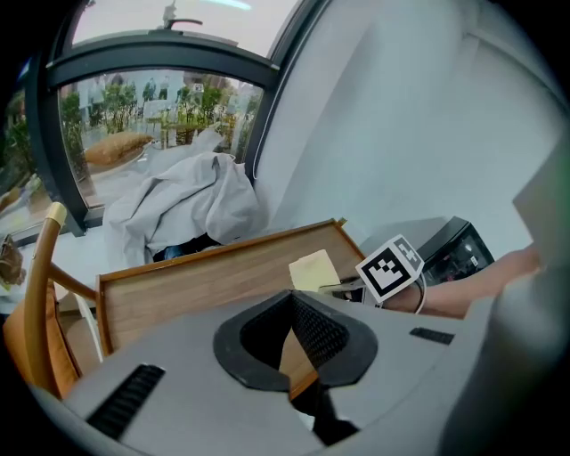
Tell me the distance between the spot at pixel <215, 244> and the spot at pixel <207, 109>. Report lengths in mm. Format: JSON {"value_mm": 758}
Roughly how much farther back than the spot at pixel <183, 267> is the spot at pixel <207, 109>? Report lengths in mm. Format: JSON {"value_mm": 355}
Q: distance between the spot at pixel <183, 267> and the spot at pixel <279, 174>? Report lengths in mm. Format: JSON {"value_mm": 419}
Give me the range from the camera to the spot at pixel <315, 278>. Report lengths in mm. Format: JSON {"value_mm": 276}
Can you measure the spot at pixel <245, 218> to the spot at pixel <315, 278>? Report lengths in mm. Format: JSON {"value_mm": 297}
